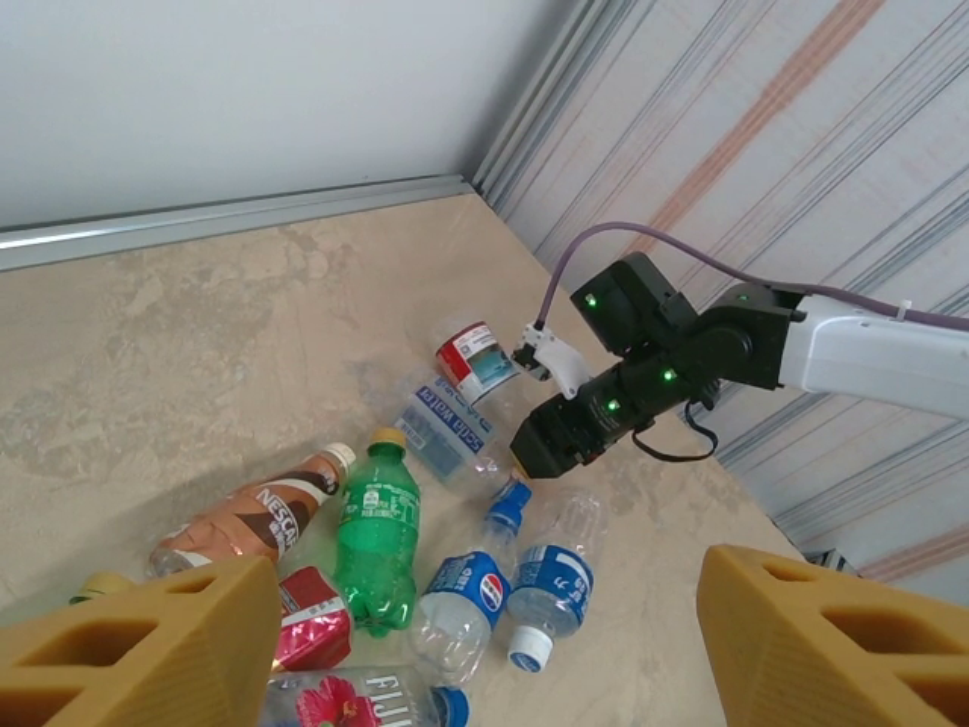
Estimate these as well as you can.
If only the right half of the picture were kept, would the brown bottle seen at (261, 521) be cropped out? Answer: yes
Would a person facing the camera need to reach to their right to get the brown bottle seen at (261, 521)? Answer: yes
